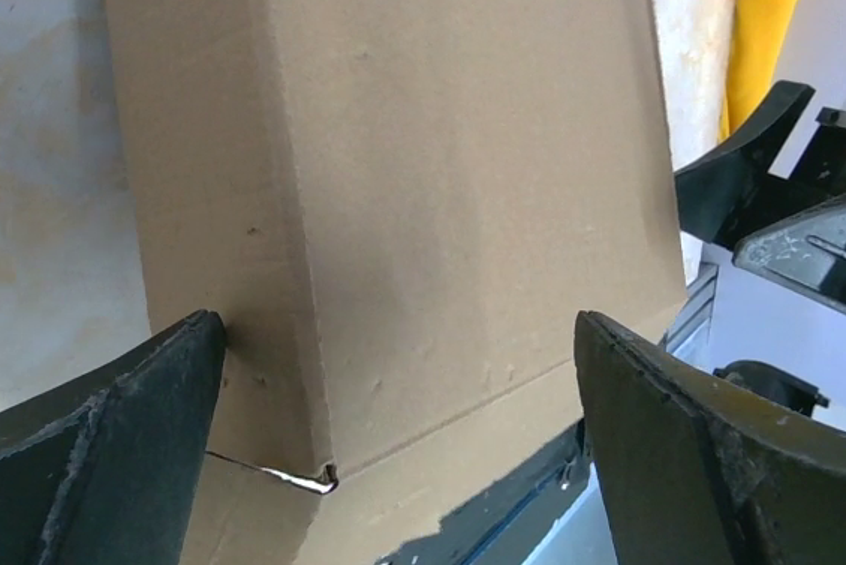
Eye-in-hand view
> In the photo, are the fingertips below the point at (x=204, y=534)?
No.
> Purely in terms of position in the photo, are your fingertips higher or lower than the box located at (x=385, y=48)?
Lower.
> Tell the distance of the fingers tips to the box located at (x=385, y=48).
6.8 cm.
